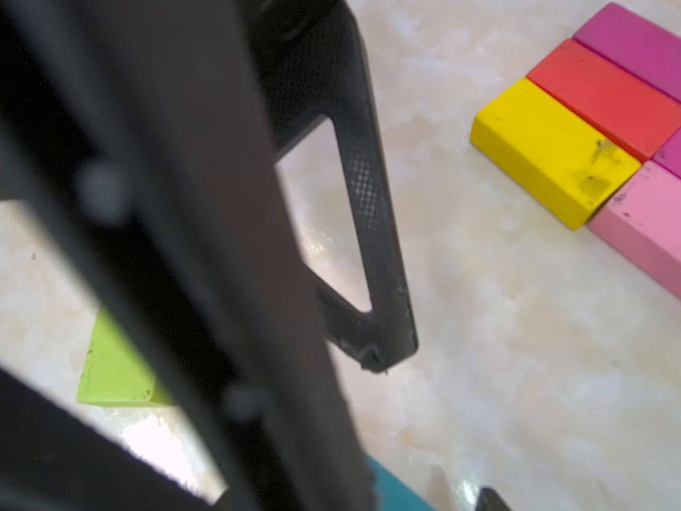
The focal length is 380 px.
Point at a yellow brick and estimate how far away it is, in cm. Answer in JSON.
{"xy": [565, 163], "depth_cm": 15.2}
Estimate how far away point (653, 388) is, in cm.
13.4
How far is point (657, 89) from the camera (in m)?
0.160
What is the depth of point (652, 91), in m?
0.159
